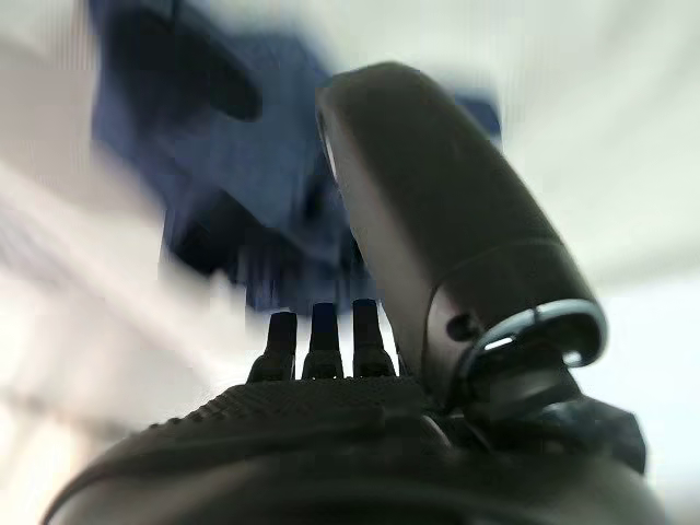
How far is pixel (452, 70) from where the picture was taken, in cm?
21.8

